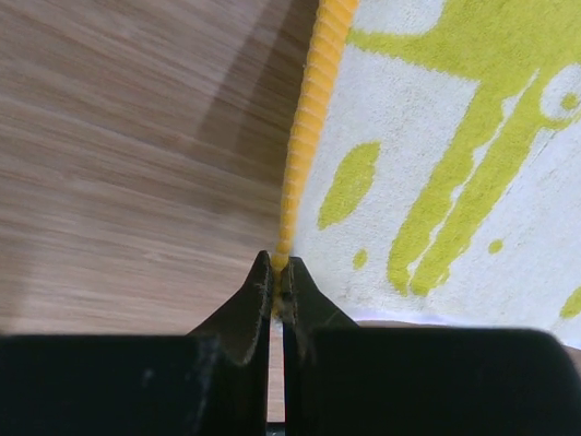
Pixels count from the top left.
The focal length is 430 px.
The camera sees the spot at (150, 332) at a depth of 18.1 centimetres.
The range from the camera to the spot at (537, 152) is 21.3 centimetres.
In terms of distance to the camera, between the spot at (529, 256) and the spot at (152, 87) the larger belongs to the spot at (529, 256).
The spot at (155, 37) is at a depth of 12.3 centimetres.
